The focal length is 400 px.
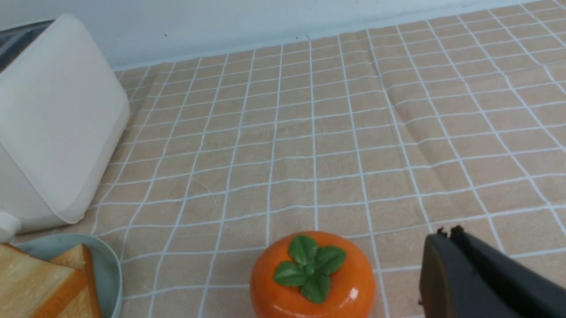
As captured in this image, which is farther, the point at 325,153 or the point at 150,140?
the point at 150,140

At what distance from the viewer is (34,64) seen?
1.282 ft

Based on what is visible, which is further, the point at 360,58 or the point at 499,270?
the point at 360,58

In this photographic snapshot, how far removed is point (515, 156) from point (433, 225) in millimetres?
122

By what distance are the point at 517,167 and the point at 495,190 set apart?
0.039 metres

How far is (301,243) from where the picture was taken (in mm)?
295

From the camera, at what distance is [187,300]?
0.344 metres

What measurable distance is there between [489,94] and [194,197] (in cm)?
36.6

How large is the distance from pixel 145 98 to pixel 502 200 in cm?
54.1

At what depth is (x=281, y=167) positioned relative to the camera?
46.0 centimetres

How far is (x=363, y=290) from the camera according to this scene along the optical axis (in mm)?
273

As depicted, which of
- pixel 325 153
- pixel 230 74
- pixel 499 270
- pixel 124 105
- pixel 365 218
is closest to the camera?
pixel 499 270

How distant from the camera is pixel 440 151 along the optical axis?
0.428 meters

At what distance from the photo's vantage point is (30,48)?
0.401 m

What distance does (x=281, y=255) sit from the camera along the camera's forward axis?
290mm

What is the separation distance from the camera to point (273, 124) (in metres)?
0.528

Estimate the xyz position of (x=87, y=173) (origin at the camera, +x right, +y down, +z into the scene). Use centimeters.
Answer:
(-22.7, 0.8, 44.9)

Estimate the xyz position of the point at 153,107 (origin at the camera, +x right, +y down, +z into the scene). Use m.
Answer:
(-0.217, -0.093, 0.633)

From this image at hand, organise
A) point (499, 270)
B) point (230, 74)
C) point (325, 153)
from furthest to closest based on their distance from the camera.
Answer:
1. point (230, 74)
2. point (325, 153)
3. point (499, 270)

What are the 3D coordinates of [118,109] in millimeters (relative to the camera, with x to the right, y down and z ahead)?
(-232, -77, 541)

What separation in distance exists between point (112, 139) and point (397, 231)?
36.7cm

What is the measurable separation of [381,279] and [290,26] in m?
0.520

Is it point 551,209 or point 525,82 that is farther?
point 525,82
